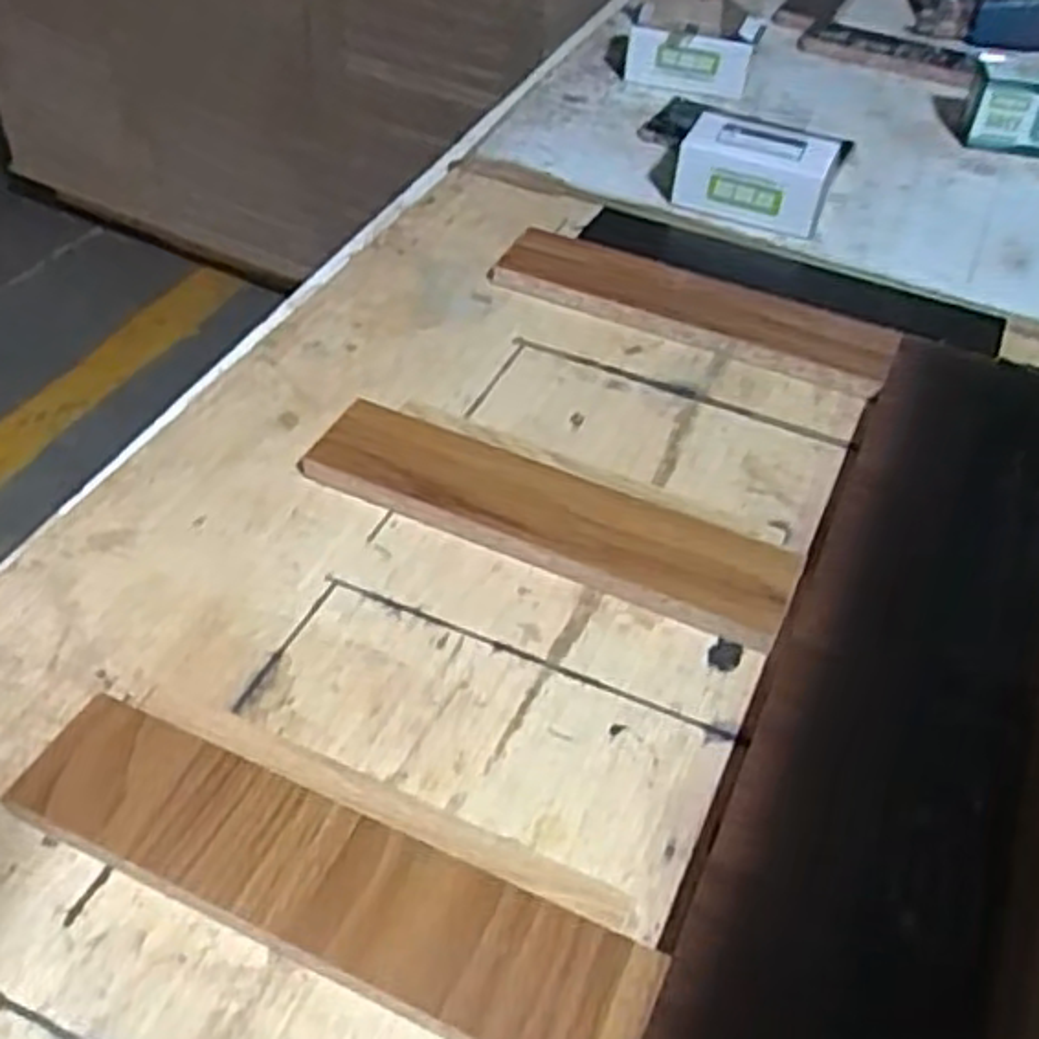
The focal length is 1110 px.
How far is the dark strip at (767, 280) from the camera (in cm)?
77.2
